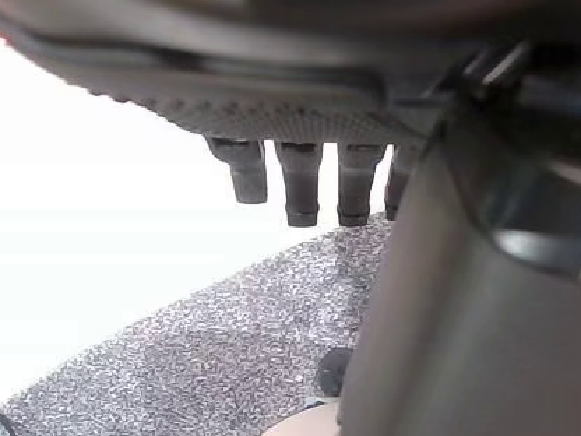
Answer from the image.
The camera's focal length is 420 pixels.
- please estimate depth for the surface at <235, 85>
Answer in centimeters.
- 6.4 cm.
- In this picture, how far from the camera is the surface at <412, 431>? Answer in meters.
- Estimated at 0.061 m.
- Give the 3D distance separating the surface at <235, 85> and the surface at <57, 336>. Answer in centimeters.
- About 56.2 cm, straight-line.
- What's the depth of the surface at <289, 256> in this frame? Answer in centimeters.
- Roughly 50.8 cm.
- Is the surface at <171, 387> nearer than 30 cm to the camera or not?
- no
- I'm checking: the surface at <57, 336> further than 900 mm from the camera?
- no
